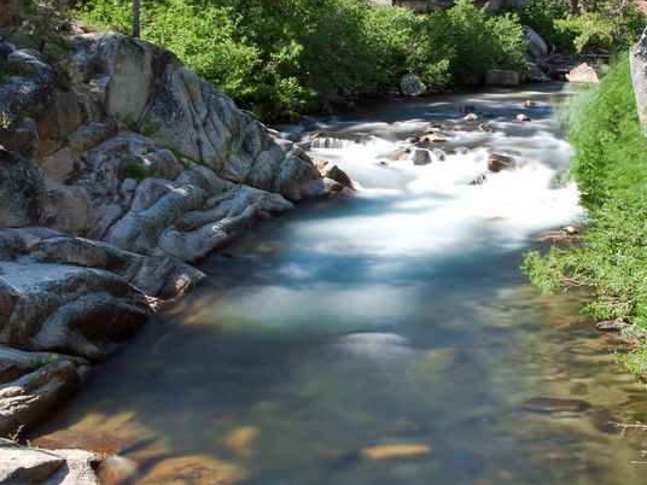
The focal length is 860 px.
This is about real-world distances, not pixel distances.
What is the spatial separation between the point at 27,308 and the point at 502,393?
211 inches

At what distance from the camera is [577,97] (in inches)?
541

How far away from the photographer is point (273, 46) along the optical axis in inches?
954

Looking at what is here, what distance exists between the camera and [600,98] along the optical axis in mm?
12394

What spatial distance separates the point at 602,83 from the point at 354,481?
8.23 meters

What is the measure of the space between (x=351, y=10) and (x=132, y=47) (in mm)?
13108

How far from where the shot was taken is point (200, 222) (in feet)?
49.2

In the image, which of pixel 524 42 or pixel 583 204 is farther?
pixel 524 42

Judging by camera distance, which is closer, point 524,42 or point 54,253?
point 54,253

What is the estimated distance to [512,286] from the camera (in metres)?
12.5

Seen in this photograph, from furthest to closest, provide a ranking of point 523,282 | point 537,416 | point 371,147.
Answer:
point 371,147, point 523,282, point 537,416

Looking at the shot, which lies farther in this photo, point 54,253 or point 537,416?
point 54,253

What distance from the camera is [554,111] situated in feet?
71.6

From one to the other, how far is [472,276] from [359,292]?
181 cm

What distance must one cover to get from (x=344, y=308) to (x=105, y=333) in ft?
10.5

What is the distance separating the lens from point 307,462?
817 cm

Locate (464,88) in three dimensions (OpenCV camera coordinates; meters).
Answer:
(5.29, -5.79, 31.94)

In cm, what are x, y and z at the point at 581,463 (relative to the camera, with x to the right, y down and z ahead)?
(234, 201, 768)

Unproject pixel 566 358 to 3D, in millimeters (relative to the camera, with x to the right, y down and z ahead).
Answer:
(2821, 1355, 9799)

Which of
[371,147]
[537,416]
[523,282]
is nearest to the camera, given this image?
[537,416]

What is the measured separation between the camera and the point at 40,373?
9.32 meters

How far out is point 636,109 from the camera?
38.9 ft

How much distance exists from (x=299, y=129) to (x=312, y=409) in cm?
1504
